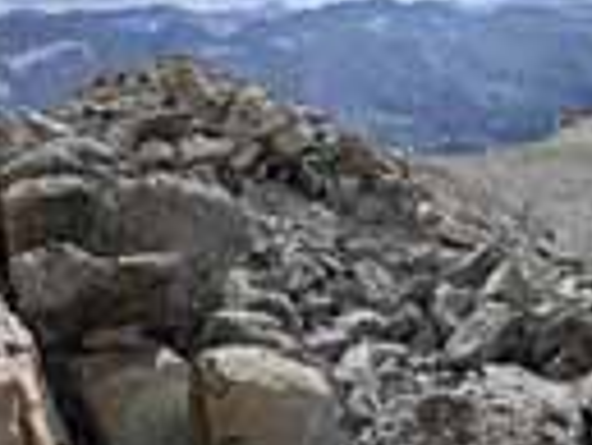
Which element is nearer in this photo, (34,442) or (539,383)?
(34,442)

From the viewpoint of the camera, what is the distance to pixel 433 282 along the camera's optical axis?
30328 millimetres

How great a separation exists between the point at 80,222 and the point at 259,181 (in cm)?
648

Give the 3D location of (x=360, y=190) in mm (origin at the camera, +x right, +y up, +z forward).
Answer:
(739, 376, 35371)

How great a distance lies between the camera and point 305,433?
2067cm

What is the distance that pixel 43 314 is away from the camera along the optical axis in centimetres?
2368

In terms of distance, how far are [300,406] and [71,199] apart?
6.65 m

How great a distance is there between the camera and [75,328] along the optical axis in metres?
23.6

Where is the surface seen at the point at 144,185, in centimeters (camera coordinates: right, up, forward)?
(-139, 34, 2756)

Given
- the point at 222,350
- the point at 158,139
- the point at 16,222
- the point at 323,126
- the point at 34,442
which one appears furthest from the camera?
the point at 323,126

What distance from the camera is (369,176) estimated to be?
118 feet

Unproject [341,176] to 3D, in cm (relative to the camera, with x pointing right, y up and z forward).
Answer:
(53, 54, 3560)

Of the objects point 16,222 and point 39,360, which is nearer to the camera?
point 39,360

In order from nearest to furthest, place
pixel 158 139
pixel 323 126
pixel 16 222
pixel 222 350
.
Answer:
pixel 222 350 < pixel 16 222 < pixel 158 139 < pixel 323 126

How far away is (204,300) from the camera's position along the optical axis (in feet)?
80.9

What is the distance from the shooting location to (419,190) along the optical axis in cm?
3744

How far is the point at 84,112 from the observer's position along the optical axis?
3261 centimetres

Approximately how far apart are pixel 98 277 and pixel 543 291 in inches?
253

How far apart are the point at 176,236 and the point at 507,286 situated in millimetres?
3864

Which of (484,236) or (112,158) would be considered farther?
(484,236)

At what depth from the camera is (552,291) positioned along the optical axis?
95.8 ft

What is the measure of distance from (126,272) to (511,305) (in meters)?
5.23

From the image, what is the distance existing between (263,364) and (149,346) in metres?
2.46
